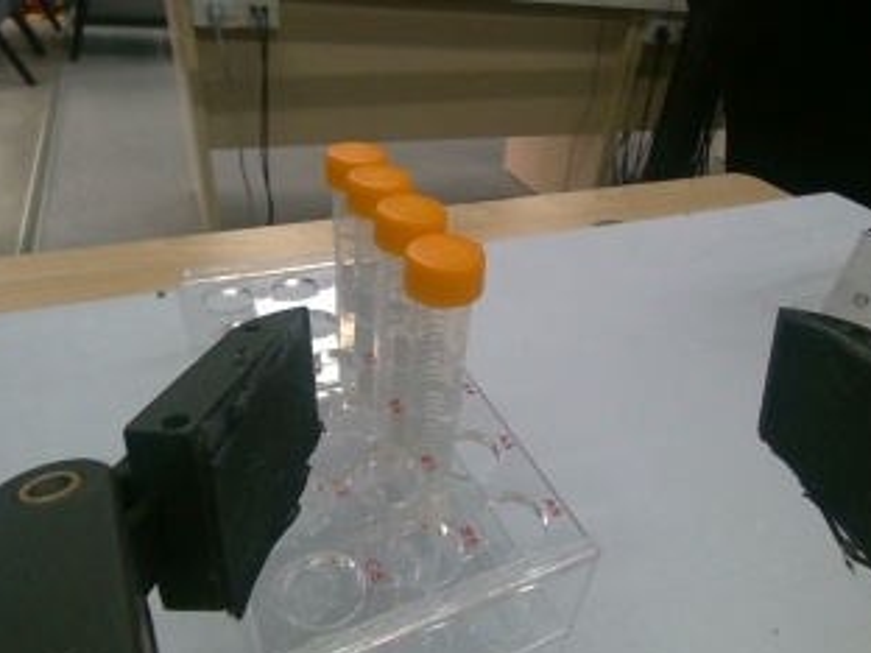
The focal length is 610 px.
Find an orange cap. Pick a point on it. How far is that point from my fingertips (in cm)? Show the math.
Where the fingertips would meet: at (531, 369), depth ≈ 11.2 cm
Orange cap: at (445, 258), depth ≈ 15.1 cm
Forward = object depth - fingertip depth = 15.1 - 11.2 = 3.9 cm
Right of the fingertips ≈ -1.8 cm
Down from the fingertips ≈ -2.5 cm
Distance = sqrt(forward^2 + right^2 + down^2) = sqrt(3.9^2 + (-1.8)^2 + (-2.5)^2) = 5.0 cm
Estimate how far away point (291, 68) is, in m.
1.35
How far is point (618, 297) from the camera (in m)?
0.38
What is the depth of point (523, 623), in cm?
16.0
